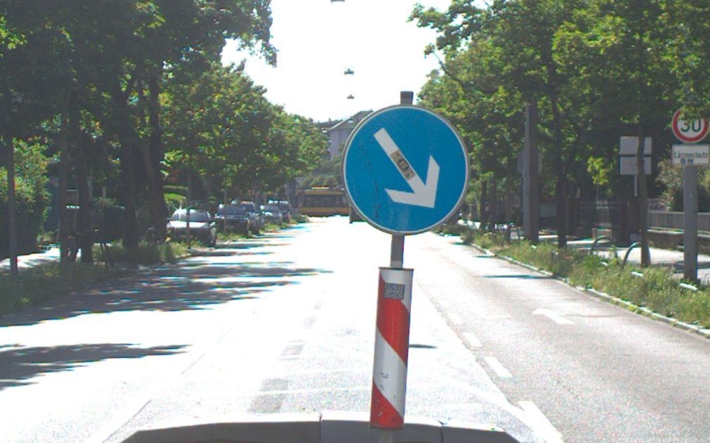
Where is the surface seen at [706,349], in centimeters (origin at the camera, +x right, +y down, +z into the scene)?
(393, 143, 2742)

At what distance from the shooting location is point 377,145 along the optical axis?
1129 centimetres

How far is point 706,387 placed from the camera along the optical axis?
21.6m

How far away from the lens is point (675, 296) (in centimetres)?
3737

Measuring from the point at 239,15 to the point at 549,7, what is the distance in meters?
10.5

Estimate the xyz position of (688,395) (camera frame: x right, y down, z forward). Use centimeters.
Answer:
(281, 145, 2062)

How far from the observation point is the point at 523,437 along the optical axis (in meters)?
15.2

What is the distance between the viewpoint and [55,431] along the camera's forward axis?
16.7 metres

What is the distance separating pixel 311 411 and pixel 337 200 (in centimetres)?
696

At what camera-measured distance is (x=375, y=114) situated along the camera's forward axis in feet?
38.3

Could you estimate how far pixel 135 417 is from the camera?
693 inches

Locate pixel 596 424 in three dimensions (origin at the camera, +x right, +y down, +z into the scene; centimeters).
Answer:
(174, 145, 1762)

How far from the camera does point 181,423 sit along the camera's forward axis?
17.2 m

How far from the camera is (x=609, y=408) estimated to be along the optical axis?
19025 millimetres

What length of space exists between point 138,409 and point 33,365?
6.05 meters
